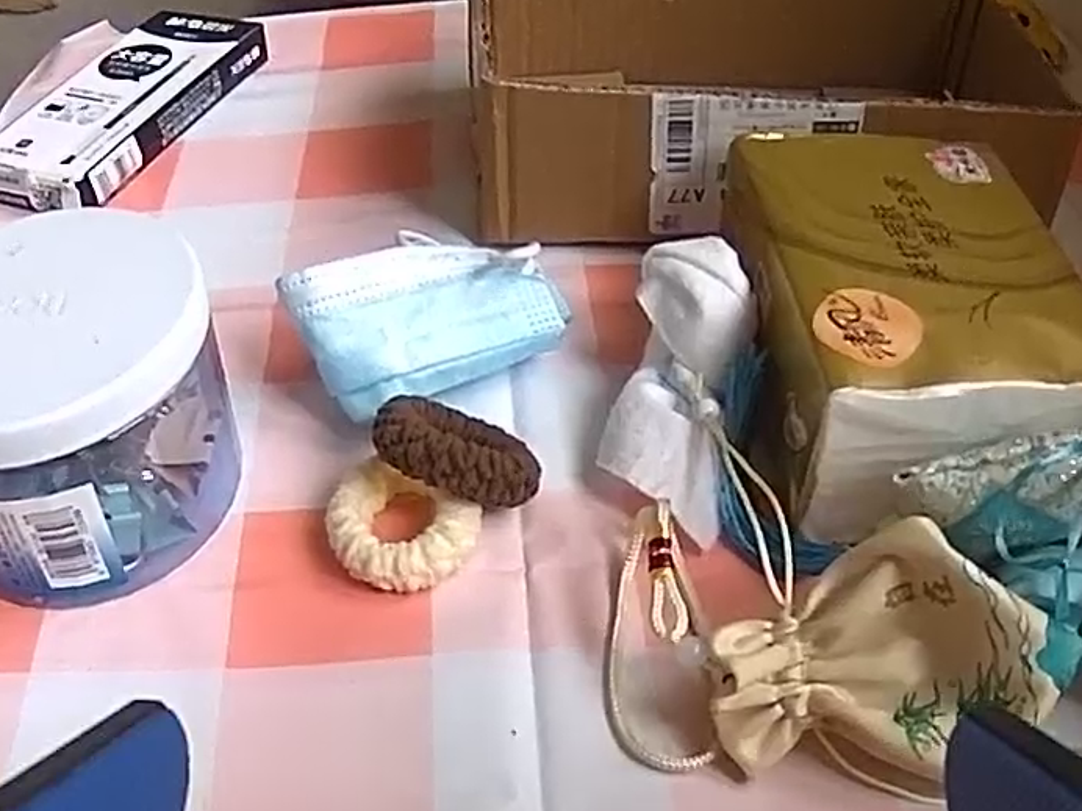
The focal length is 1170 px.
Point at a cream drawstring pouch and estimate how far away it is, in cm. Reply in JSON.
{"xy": [898, 639], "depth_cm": 26.5}
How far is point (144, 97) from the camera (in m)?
0.476
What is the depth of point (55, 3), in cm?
130.1
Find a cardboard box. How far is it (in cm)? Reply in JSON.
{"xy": [890, 53], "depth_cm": 50.4}
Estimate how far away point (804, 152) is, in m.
0.367
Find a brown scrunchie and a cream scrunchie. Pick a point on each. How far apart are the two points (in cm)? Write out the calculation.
Brown scrunchie: at (446, 449), depth ≈ 30.7 cm
Cream scrunchie: at (421, 561), depth ≈ 30.5 cm
Gap across the image ≈ 3.0 cm
Depth gap = 30.7 − 30.5 = 0.2 cm
Distance = √(gap across the image² + depth gap²) = √(3.0² + 0.2²) = 3.0 cm
